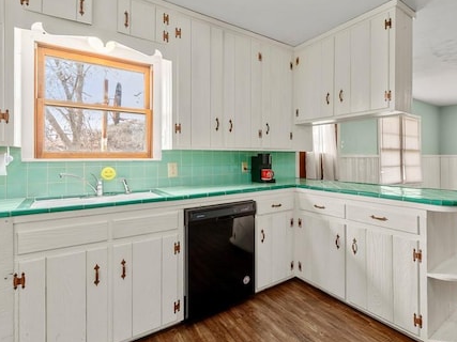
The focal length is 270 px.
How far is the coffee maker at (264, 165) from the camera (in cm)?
295.3
